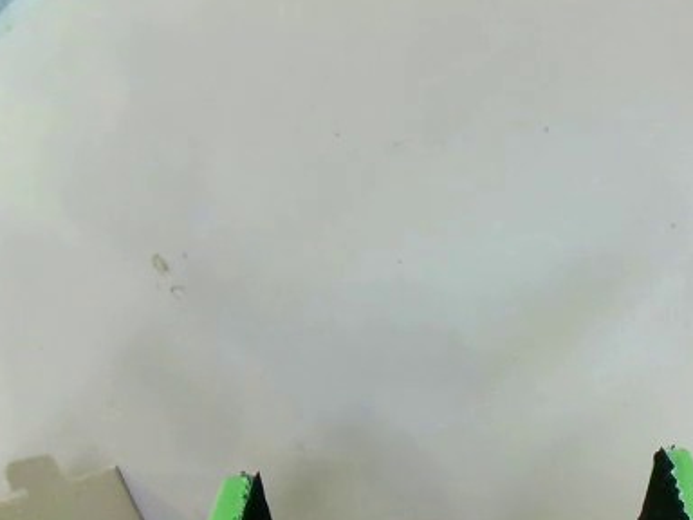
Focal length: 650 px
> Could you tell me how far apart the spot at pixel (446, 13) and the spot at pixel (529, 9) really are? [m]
0.034 meters.
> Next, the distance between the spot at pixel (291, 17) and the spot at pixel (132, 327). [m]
0.147 meters.
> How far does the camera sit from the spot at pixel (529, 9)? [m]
0.244 meters.
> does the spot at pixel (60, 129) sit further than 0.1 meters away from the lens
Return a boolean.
True
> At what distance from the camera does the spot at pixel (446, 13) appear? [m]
0.253 meters.
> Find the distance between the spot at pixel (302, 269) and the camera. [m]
0.252 meters.
